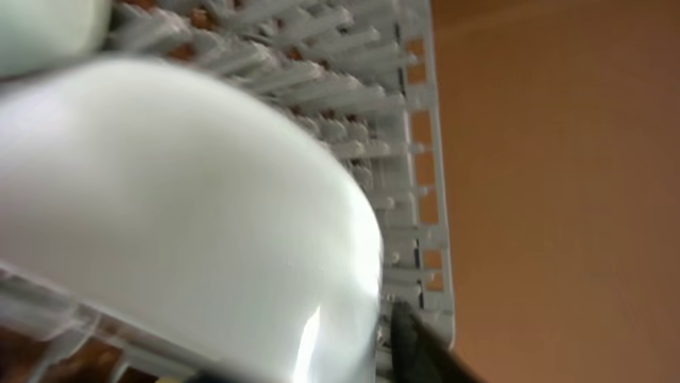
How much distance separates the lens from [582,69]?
1.533ft

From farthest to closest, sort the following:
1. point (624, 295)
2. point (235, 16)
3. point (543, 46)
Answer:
point (543, 46)
point (624, 295)
point (235, 16)

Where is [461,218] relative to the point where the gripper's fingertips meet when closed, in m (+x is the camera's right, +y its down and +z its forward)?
(0.189, 0.007, 0.427)

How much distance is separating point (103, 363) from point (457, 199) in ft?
1.532

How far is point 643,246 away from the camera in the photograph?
42.9cm

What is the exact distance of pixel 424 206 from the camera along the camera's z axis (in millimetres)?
481

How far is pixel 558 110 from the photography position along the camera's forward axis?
0.479m

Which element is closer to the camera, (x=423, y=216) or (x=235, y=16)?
(x=235, y=16)

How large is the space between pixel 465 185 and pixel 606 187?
6.90 inches

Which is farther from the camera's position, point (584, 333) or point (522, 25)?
point (522, 25)

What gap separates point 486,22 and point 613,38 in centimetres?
16.6

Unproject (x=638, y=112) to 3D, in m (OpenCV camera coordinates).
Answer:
(0.388, -0.101, 0.439)

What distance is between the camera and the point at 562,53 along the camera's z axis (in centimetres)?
47.8

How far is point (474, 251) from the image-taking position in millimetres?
510

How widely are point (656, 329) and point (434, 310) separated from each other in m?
0.263

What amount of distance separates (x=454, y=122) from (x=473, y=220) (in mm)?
154

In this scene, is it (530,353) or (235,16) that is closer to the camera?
(235,16)

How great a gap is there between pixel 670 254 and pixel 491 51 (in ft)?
1.159

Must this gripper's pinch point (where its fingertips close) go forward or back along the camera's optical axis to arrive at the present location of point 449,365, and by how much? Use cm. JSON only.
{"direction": "back", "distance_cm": 3.5}

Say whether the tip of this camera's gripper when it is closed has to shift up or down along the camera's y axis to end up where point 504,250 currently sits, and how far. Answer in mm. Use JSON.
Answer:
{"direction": "down", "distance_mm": 51}

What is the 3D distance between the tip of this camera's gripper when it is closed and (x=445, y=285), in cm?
41.1

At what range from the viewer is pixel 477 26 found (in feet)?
1.743

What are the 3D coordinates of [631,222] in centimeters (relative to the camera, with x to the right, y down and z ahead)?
(37.7, 4.1, 43.6)

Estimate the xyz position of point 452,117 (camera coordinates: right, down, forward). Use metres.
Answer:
(0.181, -0.115, 0.541)

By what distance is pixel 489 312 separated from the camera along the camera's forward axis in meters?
0.498

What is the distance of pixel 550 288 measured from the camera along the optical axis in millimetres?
466

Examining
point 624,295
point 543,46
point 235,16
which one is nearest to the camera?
point 235,16
